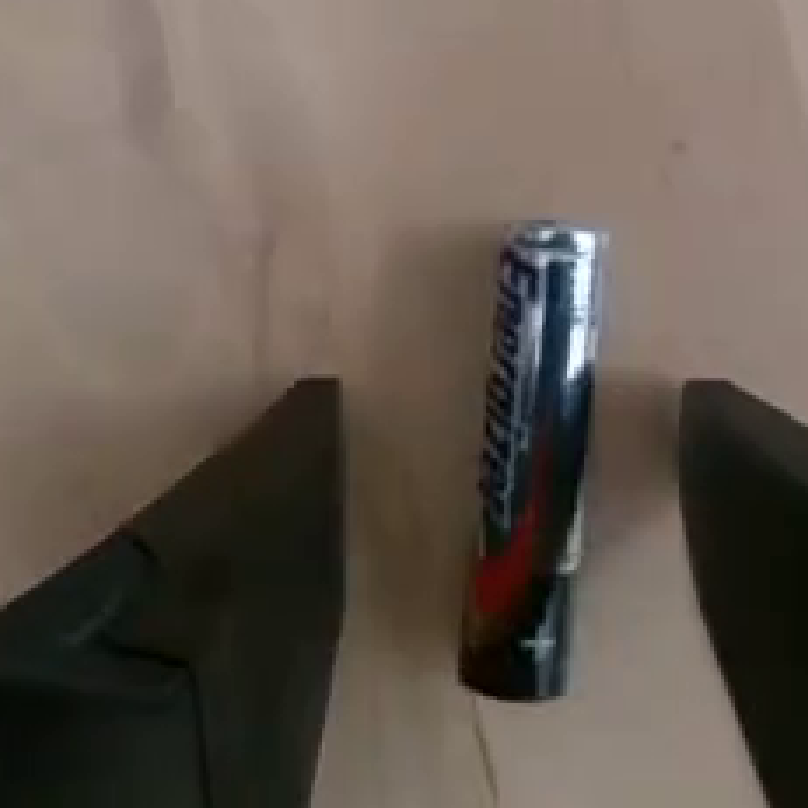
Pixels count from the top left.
How long is the silver battery, measured along its longest visible side?
4.0 centimetres
Camera distance of the silver battery?
9.4 centimetres
